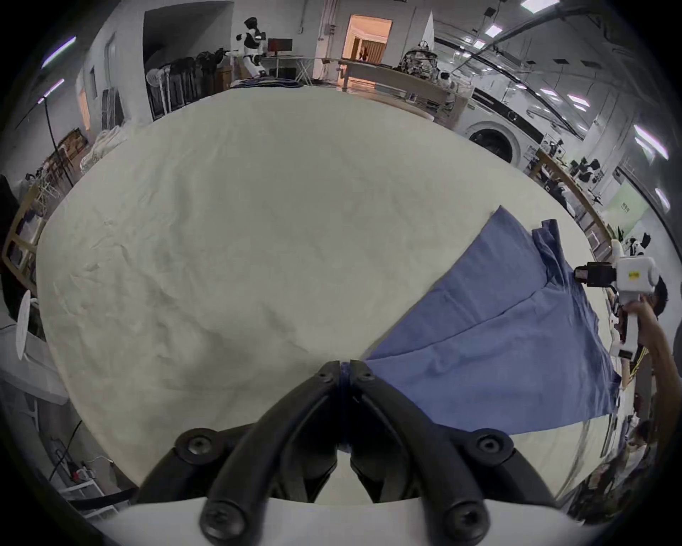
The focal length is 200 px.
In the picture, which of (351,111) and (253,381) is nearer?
(253,381)

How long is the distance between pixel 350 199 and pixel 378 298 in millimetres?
123

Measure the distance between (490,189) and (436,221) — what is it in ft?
0.919

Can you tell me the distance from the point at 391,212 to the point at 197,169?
277 mm

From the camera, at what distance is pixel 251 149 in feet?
0.842

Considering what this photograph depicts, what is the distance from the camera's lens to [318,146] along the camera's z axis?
0.932 ft

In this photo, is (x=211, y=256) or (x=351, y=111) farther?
(x=351, y=111)

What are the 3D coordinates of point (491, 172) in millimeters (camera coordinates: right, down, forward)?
(434, -292, 435)

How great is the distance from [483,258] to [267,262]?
0.841 feet

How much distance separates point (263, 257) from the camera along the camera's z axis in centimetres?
17.2

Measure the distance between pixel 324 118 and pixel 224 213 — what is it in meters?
0.355

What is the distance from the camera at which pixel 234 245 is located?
172mm

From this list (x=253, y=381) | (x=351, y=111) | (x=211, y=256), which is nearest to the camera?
(x=253, y=381)

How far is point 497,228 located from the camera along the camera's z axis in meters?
0.260

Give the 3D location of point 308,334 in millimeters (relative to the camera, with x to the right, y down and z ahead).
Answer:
(-25, 46, 148)

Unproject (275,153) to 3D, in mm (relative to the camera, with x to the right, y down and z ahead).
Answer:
(-98, -178, 257)

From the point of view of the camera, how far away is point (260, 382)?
0.413 feet

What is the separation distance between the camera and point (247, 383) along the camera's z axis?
0.124m

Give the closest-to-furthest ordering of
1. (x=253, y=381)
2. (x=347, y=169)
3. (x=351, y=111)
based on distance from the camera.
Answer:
(x=253, y=381) < (x=347, y=169) < (x=351, y=111)

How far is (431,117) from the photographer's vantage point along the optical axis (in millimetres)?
1169

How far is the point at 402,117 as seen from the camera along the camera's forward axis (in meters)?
0.540

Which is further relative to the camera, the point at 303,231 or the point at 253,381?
the point at 303,231

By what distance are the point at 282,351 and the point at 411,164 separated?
35.3cm
